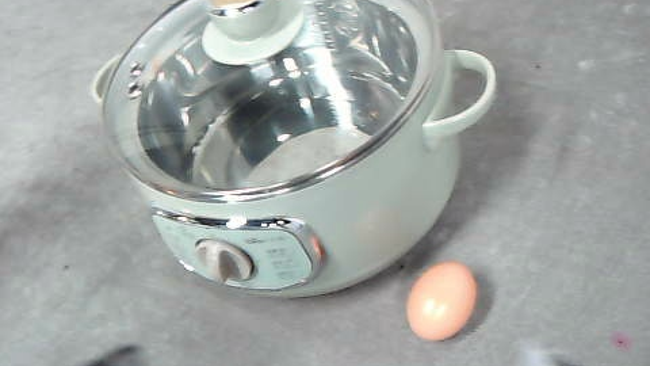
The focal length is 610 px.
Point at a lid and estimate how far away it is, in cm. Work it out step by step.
Position in the image: (225, 60)
Edge pixels: (107, 126), (437, 32)
Size in the image = √((437 - 107)² + (126 - 32)²) = 343 px
Physical size ≈ 23.6 cm
Depth = focal length × physical size / size in the image = 610 × 23.6 / 343 = 42.0 cm
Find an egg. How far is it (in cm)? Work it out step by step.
Position in the image: (442, 298)
Edge pixels: (442, 263), (442, 339)
Size in the image = 339 - 263 = 76 px
Physical size ≈ 5.1 cm
Depth = focal length × physical size / size in the image = 610 × 5.1 / 76 = 40.9 cm
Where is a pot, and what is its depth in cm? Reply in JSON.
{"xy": [283, 125], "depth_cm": 53.4}
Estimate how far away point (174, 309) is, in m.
0.492
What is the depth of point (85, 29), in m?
0.758
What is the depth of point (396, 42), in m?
0.443
